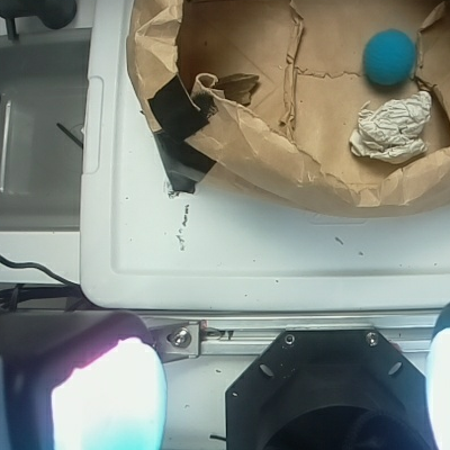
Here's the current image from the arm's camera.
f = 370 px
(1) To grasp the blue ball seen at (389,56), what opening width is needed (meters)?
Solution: The physical width of the blue ball seen at (389,56) comes out to 0.040 meters.
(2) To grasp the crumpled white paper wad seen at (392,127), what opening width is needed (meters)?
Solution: The physical width of the crumpled white paper wad seen at (392,127) comes out to 0.049 meters.
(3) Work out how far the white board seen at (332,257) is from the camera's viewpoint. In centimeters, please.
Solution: The distance between the lens and the white board seen at (332,257) is 28.4 centimeters.
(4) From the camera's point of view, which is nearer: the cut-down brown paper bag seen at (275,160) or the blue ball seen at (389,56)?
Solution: Depth-wise, of the cut-down brown paper bag seen at (275,160) and the blue ball seen at (389,56), the nearer is the cut-down brown paper bag.
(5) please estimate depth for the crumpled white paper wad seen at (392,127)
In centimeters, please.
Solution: The distance between the lens and the crumpled white paper wad seen at (392,127) is 26.4 centimeters.
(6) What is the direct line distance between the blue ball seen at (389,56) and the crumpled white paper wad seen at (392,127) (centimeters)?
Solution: The real-world distance between the blue ball seen at (389,56) and the crumpled white paper wad seen at (392,127) is approximately 5.6 centimeters.
